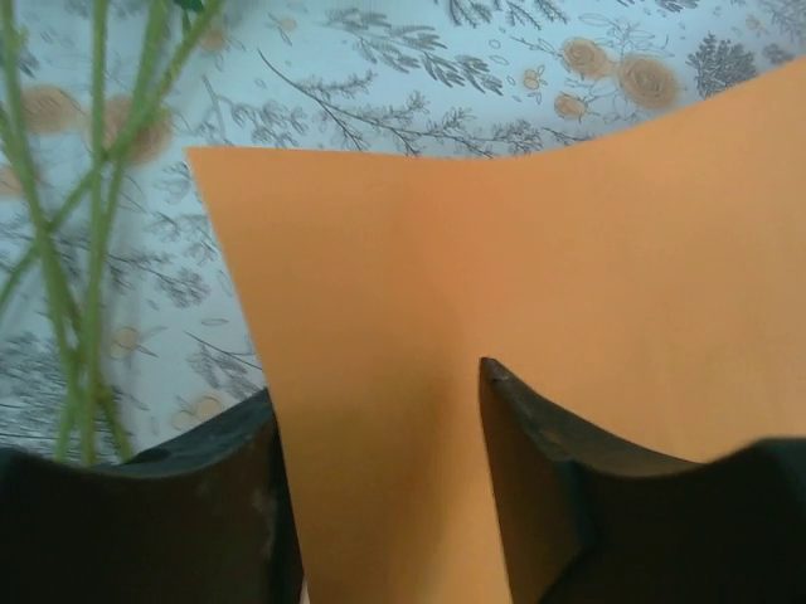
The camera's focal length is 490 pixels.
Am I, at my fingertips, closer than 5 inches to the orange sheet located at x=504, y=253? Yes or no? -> Yes
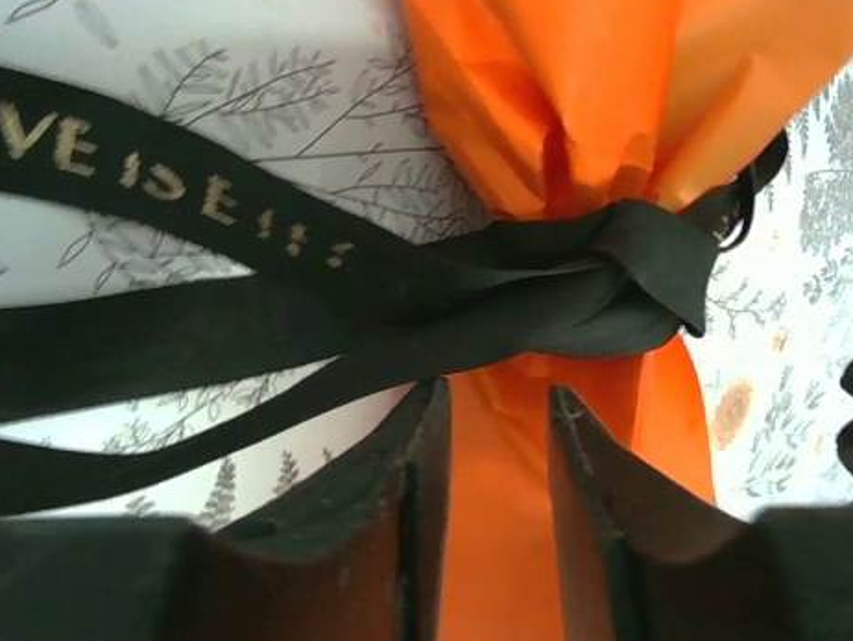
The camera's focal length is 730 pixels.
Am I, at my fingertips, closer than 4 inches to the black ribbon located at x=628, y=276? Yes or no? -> Yes
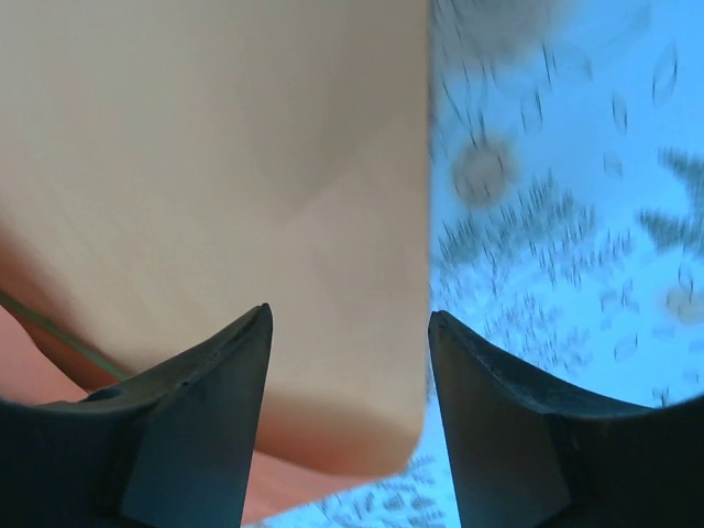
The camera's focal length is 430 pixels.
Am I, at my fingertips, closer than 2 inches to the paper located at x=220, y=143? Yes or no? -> No
